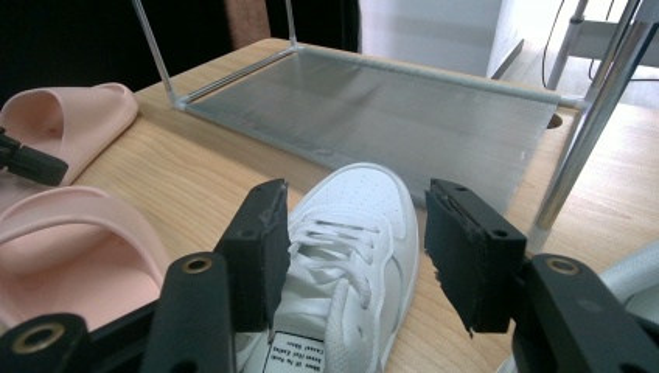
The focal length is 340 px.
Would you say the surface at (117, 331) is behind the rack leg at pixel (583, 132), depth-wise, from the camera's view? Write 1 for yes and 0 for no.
0

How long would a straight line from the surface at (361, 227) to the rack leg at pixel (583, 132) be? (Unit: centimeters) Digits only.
13.7

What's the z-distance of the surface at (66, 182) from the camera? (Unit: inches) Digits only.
14.4

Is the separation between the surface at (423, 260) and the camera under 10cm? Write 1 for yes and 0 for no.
0

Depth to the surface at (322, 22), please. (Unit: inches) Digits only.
63.5

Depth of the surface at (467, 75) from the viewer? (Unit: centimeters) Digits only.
48.6

